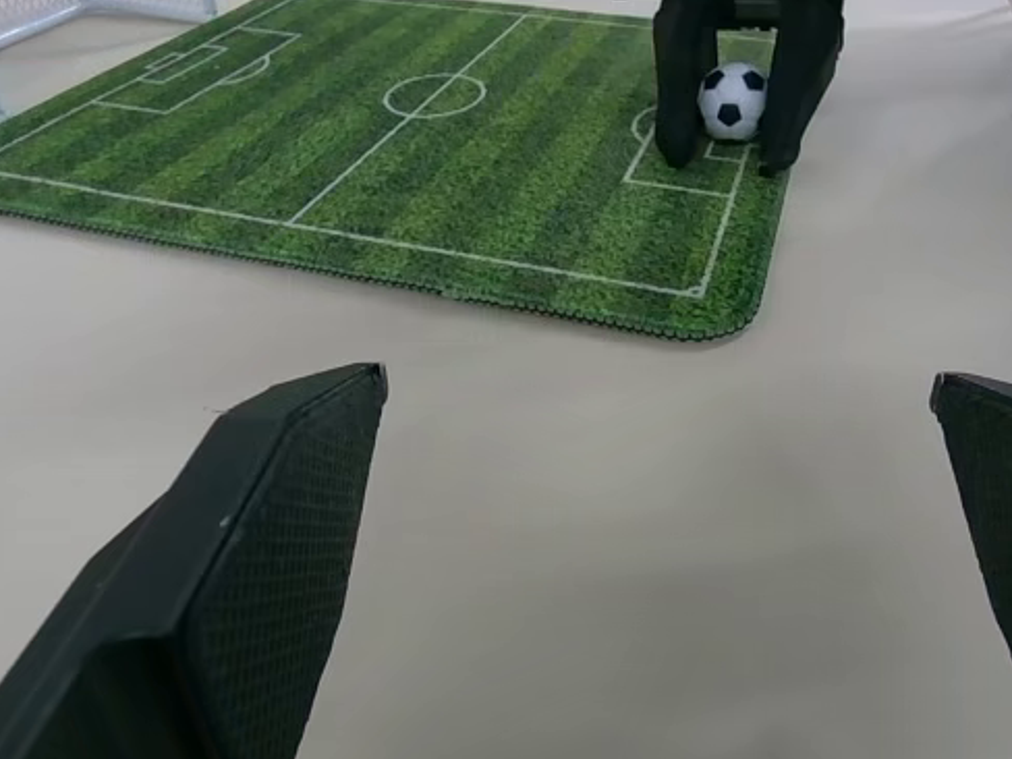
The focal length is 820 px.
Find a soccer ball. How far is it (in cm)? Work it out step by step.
Position in the image: (733, 98)
Edge pixels: (733, 63), (733, 139)
Apparent size = 139 - 63 = 76 px
Real size ~ 2.1 cm
Distance = focal length * real size / apparent size = 820 * 2.1 / 76 = 22.7 cm
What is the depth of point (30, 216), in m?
0.21
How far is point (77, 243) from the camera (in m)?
0.20
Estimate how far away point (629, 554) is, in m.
0.13
